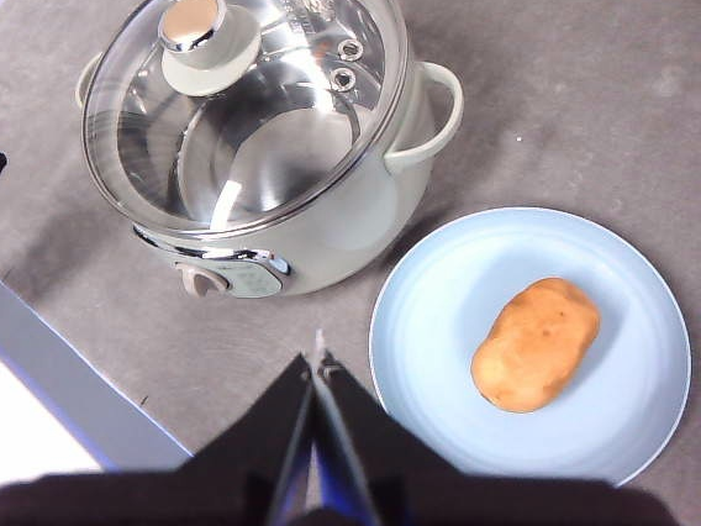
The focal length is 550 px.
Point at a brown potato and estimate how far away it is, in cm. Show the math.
Pixel: (546, 327)
Opposite edges: (497, 406), (573, 285)
Apparent size = √((573 − 497)² + (406 − 285)²) = 143 px
True size ≈ 9.1 cm
Depth = focal length × true size / apparent size = 550 × 9.1 / 143 = 35.0 cm
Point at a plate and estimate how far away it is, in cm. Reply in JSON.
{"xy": [617, 413], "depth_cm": 35.9}
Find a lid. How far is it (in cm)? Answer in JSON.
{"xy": [269, 132], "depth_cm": 51.0}
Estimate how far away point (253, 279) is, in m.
0.389
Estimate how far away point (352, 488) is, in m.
0.083
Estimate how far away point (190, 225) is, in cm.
36.4
